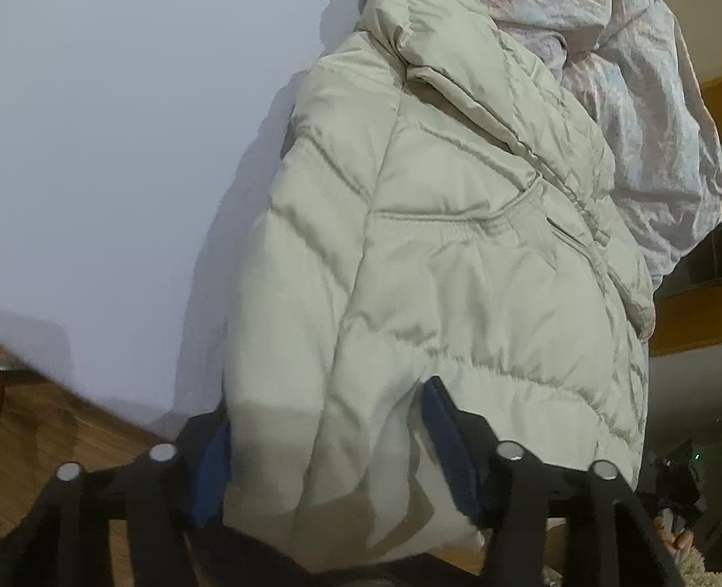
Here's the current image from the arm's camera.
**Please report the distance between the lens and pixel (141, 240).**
0.120 metres

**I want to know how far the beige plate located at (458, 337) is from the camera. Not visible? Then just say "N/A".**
N/A

